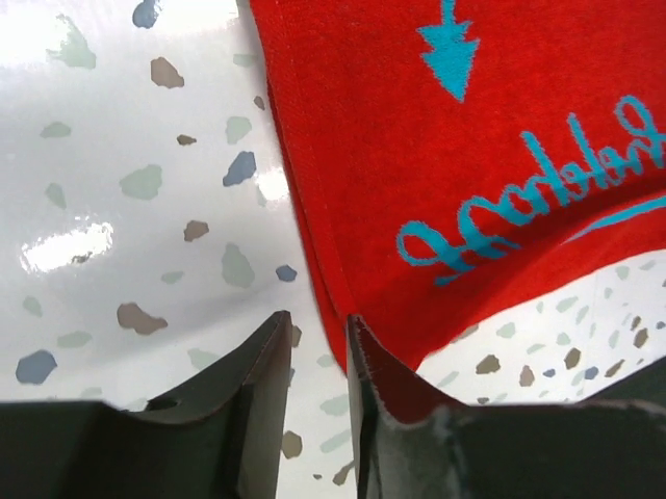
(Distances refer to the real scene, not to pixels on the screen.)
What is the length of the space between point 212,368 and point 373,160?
108 mm

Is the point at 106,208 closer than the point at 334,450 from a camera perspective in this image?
Yes

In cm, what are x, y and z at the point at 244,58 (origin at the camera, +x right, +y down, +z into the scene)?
(-3.3, -6.8, 14.0)

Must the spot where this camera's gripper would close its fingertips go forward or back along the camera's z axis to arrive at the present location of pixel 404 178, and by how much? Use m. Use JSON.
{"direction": "forward", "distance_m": 0.028}

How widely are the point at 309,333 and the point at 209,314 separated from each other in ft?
0.16

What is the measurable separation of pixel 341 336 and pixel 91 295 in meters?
0.11

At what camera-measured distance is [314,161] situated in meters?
0.16

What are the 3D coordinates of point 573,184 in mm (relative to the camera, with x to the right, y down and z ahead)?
(122, -36, 210)

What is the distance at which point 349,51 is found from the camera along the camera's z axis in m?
0.15

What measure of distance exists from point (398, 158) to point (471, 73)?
47 mm

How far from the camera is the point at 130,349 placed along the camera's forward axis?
6.48 inches

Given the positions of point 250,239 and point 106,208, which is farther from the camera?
point 250,239

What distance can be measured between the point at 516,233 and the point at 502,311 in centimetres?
5.1

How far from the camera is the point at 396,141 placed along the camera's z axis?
6.65 inches

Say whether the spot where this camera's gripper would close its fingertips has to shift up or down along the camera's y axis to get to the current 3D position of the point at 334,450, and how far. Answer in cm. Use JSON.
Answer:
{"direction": "down", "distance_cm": 8.9}

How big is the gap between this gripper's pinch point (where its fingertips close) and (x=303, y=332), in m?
0.05

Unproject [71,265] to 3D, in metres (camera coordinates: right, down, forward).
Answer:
(-0.097, 0.005, 0.145)

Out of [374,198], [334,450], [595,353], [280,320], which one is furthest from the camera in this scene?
[595,353]

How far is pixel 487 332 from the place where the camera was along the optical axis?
0.786ft

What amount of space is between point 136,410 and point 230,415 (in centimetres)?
13.4

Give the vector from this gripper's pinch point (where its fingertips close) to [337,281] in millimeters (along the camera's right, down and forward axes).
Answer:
(7, -12, 35)

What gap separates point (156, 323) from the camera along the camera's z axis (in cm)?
16.5

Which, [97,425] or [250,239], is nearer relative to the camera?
[97,425]

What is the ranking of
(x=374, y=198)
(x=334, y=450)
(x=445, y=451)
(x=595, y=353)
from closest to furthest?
(x=445, y=451), (x=374, y=198), (x=334, y=450), (x=595, y=353)

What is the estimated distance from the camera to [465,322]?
0.699 ft

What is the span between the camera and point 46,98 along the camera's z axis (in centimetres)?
12.4

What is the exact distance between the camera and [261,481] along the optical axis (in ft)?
0.29
